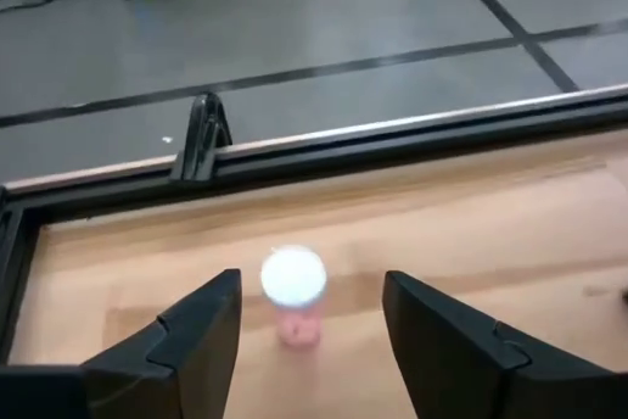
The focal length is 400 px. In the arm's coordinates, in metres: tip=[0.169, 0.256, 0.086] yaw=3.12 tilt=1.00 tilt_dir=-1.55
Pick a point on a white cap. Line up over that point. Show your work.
White cap: at (293, 291)
Where the gripper would land: (319, 383)
Error right in the image: about -0.008 m
Error up in the image: about 0.018 m
Image right, in the arm's axes = (cos(yaw), sin(yaw)) = (cos(3.12), sin(3.12)) = (-1.000, 0.022)
Image up, in the arm's axes = (-sin(yaw), cos(yaw)) = (-0.022, -1.000)
Move = error right * image right + error up * image up = -0.008 * (-1.000, 0.022) + 0.018 * (-0.022, -1.000) = (0.008, -0.018) m
Target = tip + move = (0.169, 0.256) + (0.008, -0.018) = (0.177, 0.238) m
Distance to move = sqrt(0.008^2 + (-0.018)^2) = 0.01970 m
Lined up to begin with (within 0.02 m)? 0.01970 < 0.02, so yes
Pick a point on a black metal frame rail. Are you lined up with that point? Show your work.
Black metal frame rail: at (380, 130)
Where the gripper would land: (319, 383)
Error right in the image: about 0.049 m
Error up in the image: about 0.155 m
Image right, in the arm's axes = (cos(yaw), sin(yaw)) = (cos(3.12), sin(3.12)) = (-1.000, 0.022)
Image up, in the arm's axes = (-sin(yaw), cos(yaw)) = (-0.022, -1.000)
Move = error right * image right + error up * image up = 0.049 * (-1.000, 0.022) + 0.155 * (-0.022, -1.000) = (-0.052, -0.154) m
Target = tip + move = (0.169, 0.256) + (-0.052, -0.154) = (0.117, 0.102) m
Distance to move = sqrt((-0.052)^2 + (-0.154)^2) = 0.163 m
Lined up (within 0.02 m)? 0.163 >= 0.02, so no
